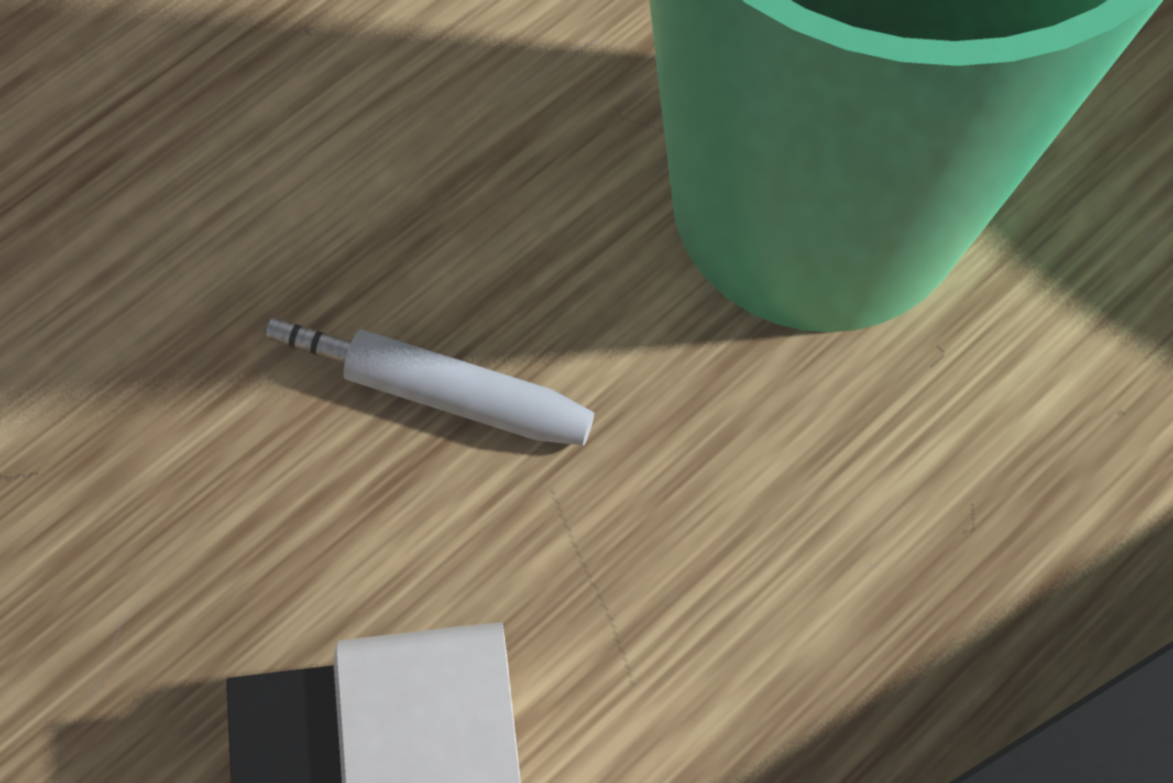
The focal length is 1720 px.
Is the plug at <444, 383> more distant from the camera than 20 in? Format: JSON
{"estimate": false}
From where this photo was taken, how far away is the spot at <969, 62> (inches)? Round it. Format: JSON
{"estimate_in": 7}
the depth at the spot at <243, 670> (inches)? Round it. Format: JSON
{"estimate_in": 10}
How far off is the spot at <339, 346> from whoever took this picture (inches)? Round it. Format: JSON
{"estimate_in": 10}
